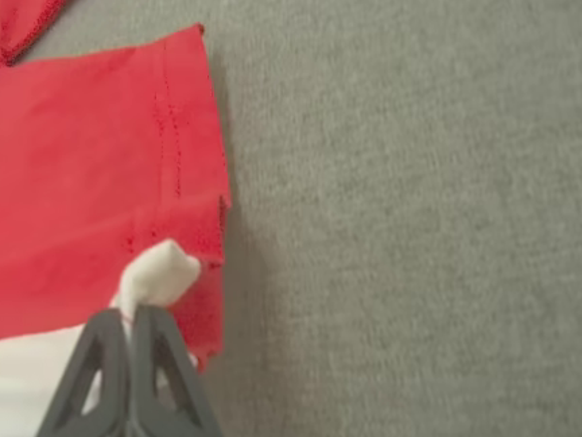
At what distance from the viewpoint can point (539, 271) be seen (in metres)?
0.15

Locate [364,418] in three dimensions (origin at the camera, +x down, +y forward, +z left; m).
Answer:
(0.041, 0.137, -0.015)

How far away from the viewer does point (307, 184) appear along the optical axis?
0.18 metres

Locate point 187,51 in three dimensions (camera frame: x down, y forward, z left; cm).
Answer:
(-5.3, 21.9, 3.4)

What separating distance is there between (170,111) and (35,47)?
0.336 ft

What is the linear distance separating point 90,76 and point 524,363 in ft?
0.56

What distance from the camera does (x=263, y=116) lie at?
197 millimetres

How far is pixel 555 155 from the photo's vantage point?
162mm

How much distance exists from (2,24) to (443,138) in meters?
0.20

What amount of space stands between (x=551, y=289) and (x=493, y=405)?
27mm

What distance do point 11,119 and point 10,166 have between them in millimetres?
27

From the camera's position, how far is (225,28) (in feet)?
0.75

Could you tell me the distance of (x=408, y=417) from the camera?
135 millimetres

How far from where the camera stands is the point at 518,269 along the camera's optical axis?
0.15m

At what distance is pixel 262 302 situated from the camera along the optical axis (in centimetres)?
16.0

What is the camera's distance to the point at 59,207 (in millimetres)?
199

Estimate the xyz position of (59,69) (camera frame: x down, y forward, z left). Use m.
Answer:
(-0.056, 0.243, 0.086)
